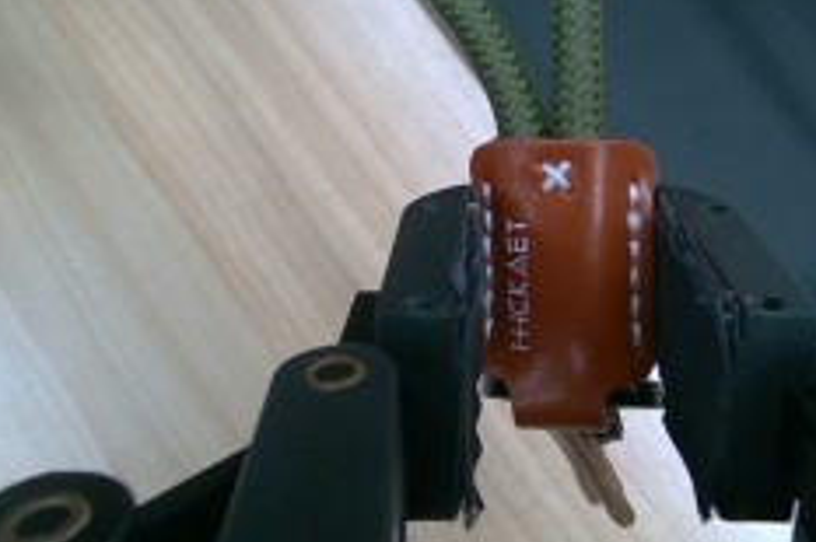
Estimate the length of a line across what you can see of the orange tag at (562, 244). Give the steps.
Real size ≈ 3.4 cm
Endpoints: (562, 141), (562, 428)
Size in the image = 428 - 141 = 287 px
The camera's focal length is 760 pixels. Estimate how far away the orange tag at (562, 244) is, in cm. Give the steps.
Depth = focal length * real size / size in the image = 760 * 3.4 / 287 = 9.0 cm
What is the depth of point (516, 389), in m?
0.092
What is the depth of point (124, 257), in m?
0.280
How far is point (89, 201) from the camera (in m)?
0.284
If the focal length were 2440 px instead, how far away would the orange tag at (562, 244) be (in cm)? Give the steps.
Depth = focal length * real size / size in the image = 2440 * 3.4 / 287 = 28.9 cm
